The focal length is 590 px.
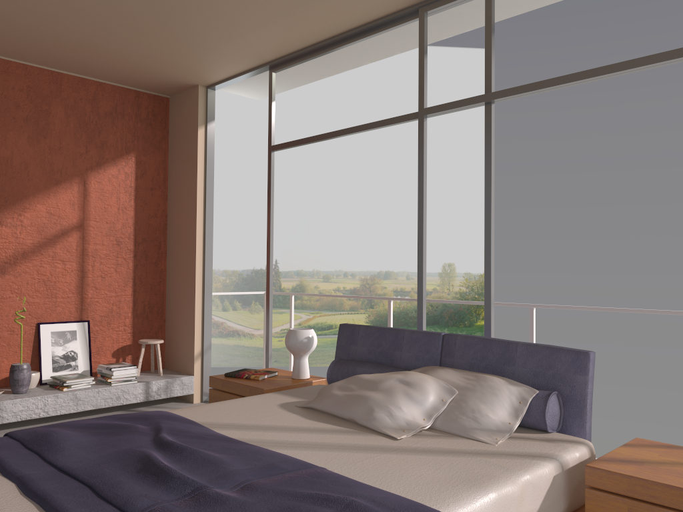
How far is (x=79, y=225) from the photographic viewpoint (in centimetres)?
561

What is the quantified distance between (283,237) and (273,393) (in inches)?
763

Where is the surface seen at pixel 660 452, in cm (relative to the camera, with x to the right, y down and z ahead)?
(133, 82, 246)

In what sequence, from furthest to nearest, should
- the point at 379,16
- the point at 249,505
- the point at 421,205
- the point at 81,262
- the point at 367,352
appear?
the point at 81,262
the point at 379,16
the point at 421,205
the point at 367,352
the point at 249,505

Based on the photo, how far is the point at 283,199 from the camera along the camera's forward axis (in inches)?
900

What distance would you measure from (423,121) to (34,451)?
2.97 meters

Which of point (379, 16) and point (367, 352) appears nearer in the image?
point (367, 352)

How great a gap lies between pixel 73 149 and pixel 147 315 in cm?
178

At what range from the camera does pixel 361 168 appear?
23171mm

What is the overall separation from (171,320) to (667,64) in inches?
194

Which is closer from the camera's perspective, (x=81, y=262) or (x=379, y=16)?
(x=379, y=16)

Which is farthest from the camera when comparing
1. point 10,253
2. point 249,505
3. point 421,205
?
point 10,253

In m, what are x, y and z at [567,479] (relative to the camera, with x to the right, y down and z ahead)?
(0.91, 0.90, 2.38)

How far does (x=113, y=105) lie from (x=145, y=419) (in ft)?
13.3

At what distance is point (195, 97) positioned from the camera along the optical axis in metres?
5.93

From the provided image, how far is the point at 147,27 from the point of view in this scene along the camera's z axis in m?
4.51

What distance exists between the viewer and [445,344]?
132 inches

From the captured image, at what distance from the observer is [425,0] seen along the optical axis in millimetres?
4025

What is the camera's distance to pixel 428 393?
2841mm

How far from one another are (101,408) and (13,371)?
78 centimetres

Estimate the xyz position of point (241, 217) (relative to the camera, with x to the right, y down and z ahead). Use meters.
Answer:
(-3.82, -1.50, 22.68)

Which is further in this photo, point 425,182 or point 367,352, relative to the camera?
point 425,182

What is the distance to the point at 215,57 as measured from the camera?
5127 mm
